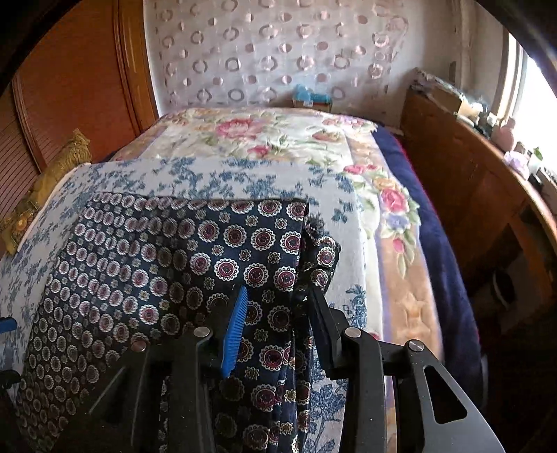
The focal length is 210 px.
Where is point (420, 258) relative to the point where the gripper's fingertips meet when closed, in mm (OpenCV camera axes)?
(393, 19, 377)

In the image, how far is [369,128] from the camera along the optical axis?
1046 millimetres

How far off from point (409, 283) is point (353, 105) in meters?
1.709

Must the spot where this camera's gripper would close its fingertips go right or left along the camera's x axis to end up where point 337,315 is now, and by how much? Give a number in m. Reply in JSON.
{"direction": "right", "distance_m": 0.025}

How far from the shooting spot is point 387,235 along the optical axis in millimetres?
556

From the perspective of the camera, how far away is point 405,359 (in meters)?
0.061

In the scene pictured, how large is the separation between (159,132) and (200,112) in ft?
1.057

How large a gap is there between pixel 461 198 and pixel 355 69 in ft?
4.242

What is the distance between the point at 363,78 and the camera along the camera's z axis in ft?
4.411

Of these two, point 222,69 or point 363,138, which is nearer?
point 363,138

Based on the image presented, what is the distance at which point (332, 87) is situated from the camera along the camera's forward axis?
146.6cm

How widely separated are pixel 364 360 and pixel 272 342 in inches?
2.67

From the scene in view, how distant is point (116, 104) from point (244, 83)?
114.9 centimetres

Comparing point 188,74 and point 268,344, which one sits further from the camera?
point 188,74

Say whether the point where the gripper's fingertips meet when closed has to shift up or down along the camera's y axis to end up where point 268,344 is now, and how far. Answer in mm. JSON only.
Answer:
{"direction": "down", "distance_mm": 25}

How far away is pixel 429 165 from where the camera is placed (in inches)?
47.37

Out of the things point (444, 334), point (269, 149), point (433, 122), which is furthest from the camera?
point (433, 122)

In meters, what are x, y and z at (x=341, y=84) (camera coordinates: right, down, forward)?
(0.529, -1.294, 1.425)

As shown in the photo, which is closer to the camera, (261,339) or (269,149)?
(261,339)

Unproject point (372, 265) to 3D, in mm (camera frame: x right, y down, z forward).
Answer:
(235, 66, 503)

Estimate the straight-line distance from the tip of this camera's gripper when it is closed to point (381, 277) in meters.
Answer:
0.435

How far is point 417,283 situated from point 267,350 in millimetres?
504

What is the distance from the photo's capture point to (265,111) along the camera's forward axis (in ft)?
3.648

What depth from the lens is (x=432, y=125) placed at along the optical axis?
1088 mm

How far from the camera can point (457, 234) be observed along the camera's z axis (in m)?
0.948

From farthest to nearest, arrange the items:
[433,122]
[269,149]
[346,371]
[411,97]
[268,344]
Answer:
[411,97] > [433,122] > [269,149] > [268,344] > [346,371]

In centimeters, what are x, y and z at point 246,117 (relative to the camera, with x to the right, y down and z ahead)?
(-17.3, -66.6, 105.7)
